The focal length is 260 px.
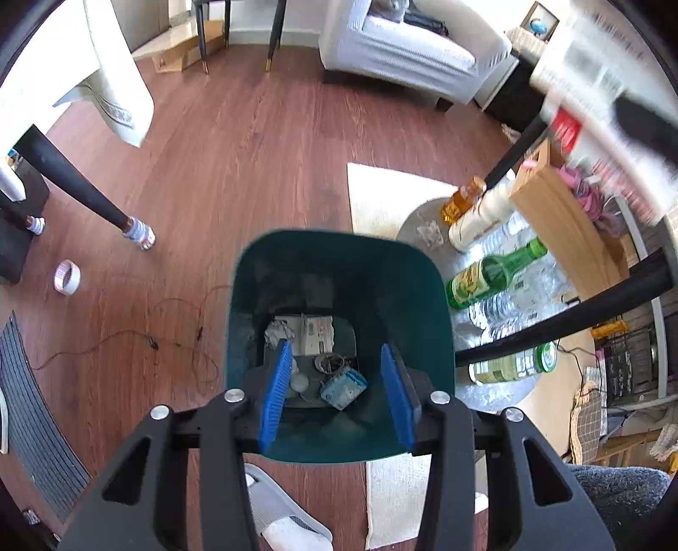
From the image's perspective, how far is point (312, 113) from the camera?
0.752m

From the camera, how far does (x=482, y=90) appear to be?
1.115 m

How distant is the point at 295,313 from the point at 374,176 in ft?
1.475

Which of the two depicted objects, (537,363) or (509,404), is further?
(509,404)

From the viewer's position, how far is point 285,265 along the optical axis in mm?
316

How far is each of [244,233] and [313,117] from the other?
1.634ft

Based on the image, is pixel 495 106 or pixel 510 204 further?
pixel 495 106

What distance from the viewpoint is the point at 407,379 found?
0.085 m

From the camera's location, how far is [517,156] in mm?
356

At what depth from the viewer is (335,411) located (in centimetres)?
43.6

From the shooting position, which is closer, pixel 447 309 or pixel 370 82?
pixel 447 309

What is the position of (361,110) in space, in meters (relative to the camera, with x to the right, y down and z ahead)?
(0.094, -0.636, 0.819)

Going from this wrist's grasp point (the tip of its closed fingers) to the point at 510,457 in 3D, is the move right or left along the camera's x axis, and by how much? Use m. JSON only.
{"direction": "right", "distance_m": 0.047}

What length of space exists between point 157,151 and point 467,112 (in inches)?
57.79

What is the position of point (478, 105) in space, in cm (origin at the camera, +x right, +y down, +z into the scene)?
(90.0, -111.5, 119.1)

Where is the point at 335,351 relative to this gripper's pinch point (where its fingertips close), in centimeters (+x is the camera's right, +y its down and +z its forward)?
(-0.2, 10.0, 35.5)

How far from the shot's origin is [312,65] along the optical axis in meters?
0.918

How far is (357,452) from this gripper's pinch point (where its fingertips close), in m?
0.153

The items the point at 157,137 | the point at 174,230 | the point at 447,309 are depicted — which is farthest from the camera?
the point at 157,137

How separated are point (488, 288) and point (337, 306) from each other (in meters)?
0.266

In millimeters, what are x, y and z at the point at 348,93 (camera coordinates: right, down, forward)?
(47, -760, 855)

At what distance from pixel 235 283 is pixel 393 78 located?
1024 millimetres

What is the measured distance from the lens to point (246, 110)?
703mm

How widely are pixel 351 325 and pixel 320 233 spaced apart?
28.7 centimetres

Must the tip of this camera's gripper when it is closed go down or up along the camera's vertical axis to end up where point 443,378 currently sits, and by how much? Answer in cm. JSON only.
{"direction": "down", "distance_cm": 6.9}

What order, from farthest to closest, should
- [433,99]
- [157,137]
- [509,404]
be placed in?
[433,99], [157,137], [509,404]

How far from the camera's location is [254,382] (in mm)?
85
